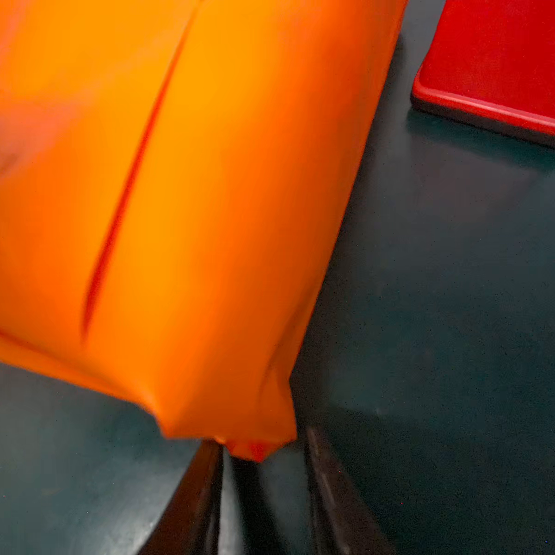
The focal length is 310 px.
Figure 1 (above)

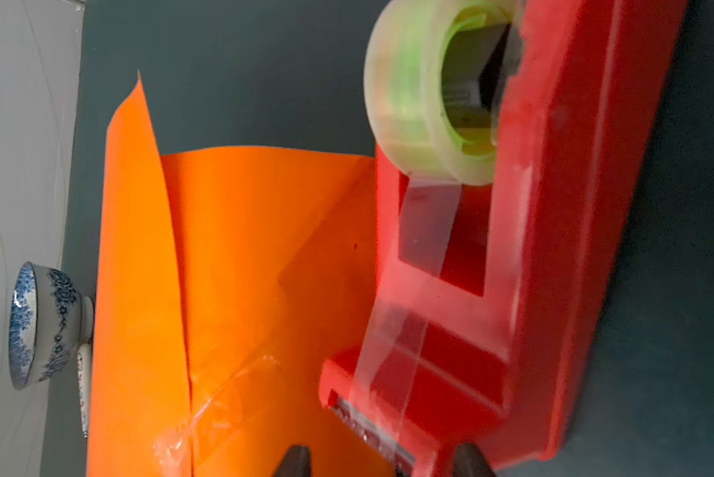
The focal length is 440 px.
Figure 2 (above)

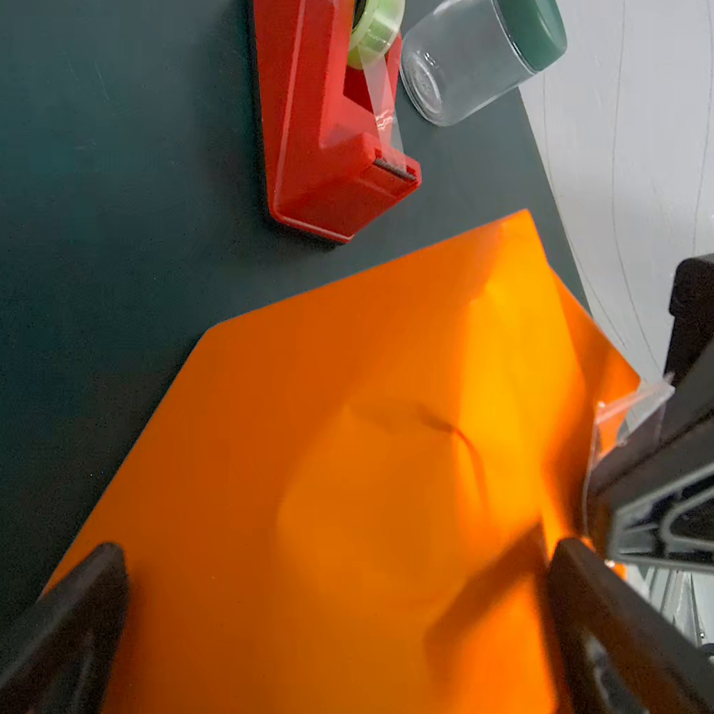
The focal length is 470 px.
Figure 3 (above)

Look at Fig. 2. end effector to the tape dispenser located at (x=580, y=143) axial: 3.7 cm
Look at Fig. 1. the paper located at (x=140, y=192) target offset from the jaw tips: 2.1 cm left; 7.4 cm up; 0.6 cm back
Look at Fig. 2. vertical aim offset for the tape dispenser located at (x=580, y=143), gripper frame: 5.5 cm up
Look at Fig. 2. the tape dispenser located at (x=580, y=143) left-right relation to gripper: right
